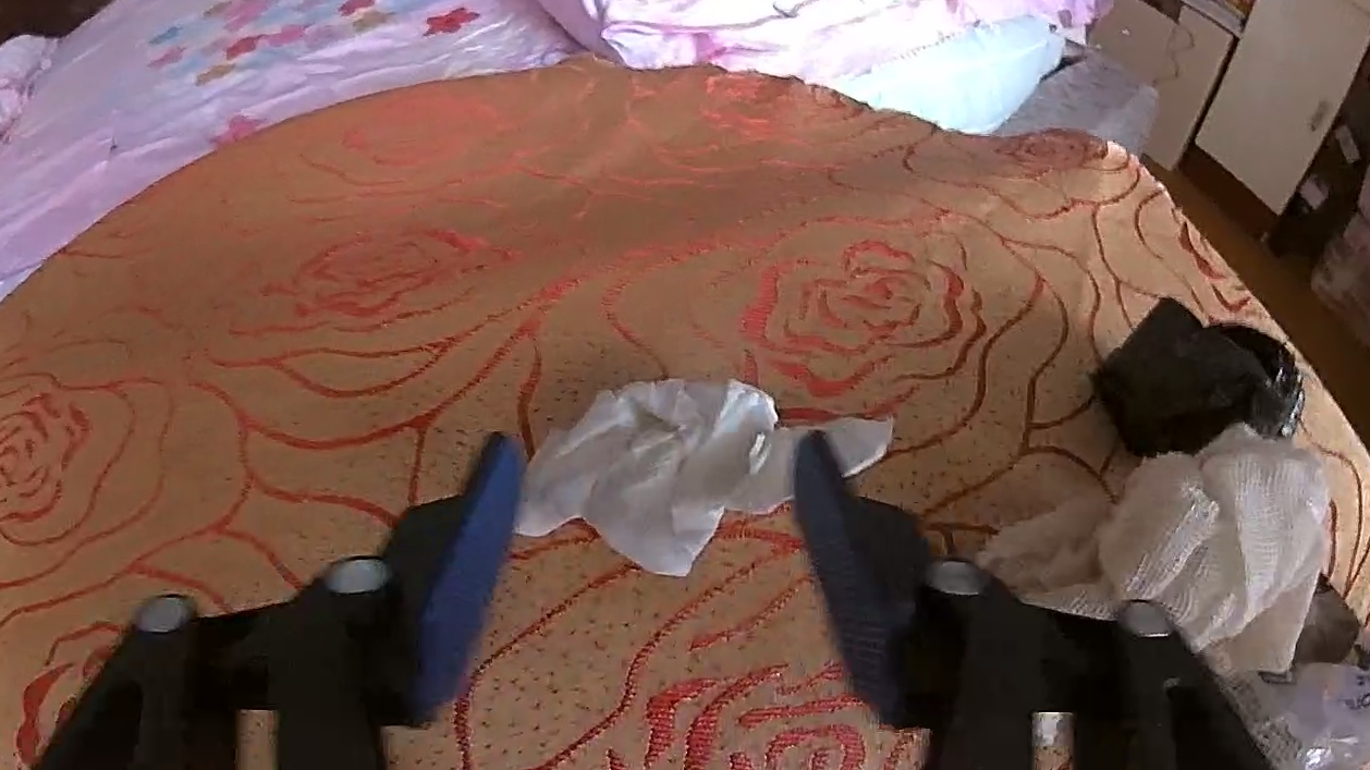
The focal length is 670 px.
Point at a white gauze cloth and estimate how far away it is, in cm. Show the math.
Position in the image: (660, 457)
Endpoints: (642, 568), (677, 380)
Apparent span = sqrt((677 - 642)^2 + (568 - 380)^2) = 191 px
True span: about 3.9 cm
Distance = focal length * true span / apparent span = 670 * 3.9 / 191 = 13.7 cm
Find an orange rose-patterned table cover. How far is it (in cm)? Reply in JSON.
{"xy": [284, 350], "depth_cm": 17.1}
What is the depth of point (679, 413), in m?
0.136
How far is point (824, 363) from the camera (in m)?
0.170
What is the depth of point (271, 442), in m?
0.149
